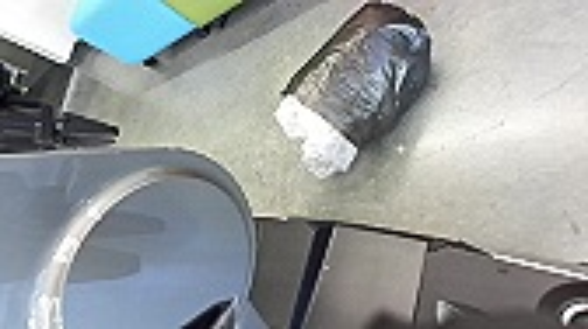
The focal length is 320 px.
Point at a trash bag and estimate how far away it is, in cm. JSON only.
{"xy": [355, 89], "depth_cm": 69.0}
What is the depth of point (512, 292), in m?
0.369
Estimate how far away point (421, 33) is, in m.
0.698
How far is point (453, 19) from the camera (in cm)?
81.6
